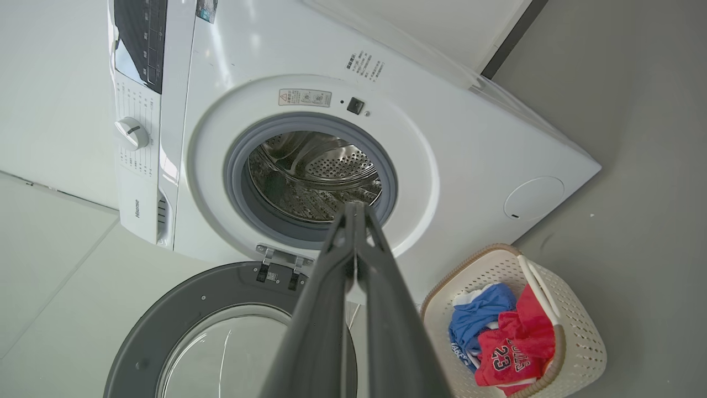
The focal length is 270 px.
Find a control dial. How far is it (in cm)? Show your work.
Pixel: (131, 133)
Edge pixels: (123, 118), (138, 148)
Span in pixels = √((138 - 123)² + (148 - 118)²) = 34 px
Physical span ≈ 5.3 cm
Distance = focal length · physical span / span in pixels = 270 · 5.3 / 34 = 42.1 cm
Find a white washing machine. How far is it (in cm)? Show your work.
Pixel: (288, 116)
Edge pixels: (116, 104), (574, 191)
Span in pixels = √((574 - 116)² + (191 - 104)²) = 466 px
Physical span ≈ 83.4 cm
Distance = focal length · physical span / span in pixels = 270 · 83.4 / 466 = 48.3 cm
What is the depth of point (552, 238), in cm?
55.8
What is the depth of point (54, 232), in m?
1.178
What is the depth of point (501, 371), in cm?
45.1
